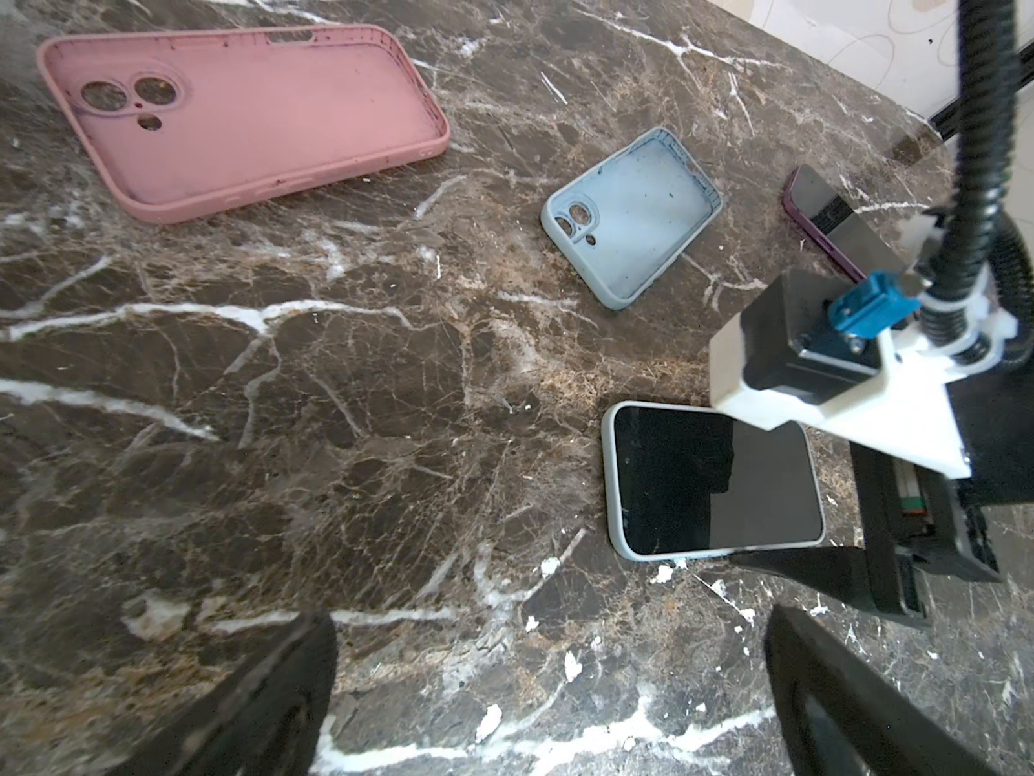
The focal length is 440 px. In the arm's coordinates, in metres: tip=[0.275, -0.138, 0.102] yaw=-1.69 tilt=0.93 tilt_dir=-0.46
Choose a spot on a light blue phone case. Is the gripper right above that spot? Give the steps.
Light blue phone case: at (636, 215)
Going straight down, the gripper lands at: (450, 613)
Error right in the picture ≈ 0.103 m
Error up in the picture ≈ 0.220 m
Picture right, in the arm's axes = (cos(yaw), sin(yaw)) = (cos(-1.69), sin(-1.69)) = (-0.119, -0.993)
Picture up, in the arm's axes = (-sin(yaw), cos(yaw)) = (0.993, -0.119)
Move = error right × picture right + error up × picture up = 0.103 × (-0.119, -0.993) + 0.220 × (0.993, -0.119) = (0.206, -0.128) m
New position = tip + move = (0.275, -0.138) + (0.206, -0.128) = (0.481, -0.266) m
Length of the move = √(0.206² + (-0.128)²) = 0.243 m
Lined up (within 0.02 m)? 0.243 ≥ 0.02, so no
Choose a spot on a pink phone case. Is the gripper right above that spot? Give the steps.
Pink phone case: at (240, 121)
Going straight down, the gripper lands at: (450, 613)
Error right in the picture ≈ -0.112 m
Error up in the picture ≈ 0.190 m
Picture right, in the arm's axes = (cos(yaw), sin(yaw)) = (cos(-1.69), sin(-1.69)) = (-0.119, -0.993)
Picture up, in the arm's axes = (-sin(yaw), cos(yaw)) = (0.993, -0.119)
Move = error right × picture right + error up × picture up = -0.112 × (-0.119, -0.993) + 0.190 × (0.993, -0.119) = (0.202, 0.089) m
New position = tip + move = (0.275, -0.138) + (0.202, 0.089) = (0.477, -0.049) m
Length of the move = √(0.202² + 0.089²) = 0.221 m
Lined up (within 0.02 m)? 0.221 ≥ 0.02, so no
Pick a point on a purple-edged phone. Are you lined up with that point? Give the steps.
Purple-edged phone: at (823, 215)
Going straight down, the gripper lands at: (450, 613)
Error right in the picture ≈ 0.301 m
Error up in the picture ≈ 0.288 m
Picture right, in the arm's axes = (cos(yaw), sin(yaw)) = (cos(-1.69), sin(-1.69)) = (-0.119, -0.993)
Picture up, in the arm's axes = (-sin(yaw), cos(yaw)) = (0.993, -0.119)
Move = error right × picture right + error up × picture up = 0.301 × (-0.119, -0.993) + 0.288 × (0.993, -0.119) = (0.250, -0.333) m
New position = tip + move = (0.275, -0.138) + (0.250, -0.333) = (0.525, -0.471) m
Length of the move = √(0.250² + (-0.333)²) = 0.416 m
Lined up (within 0.02 m)? 0.416 ≥ 0.02, so no
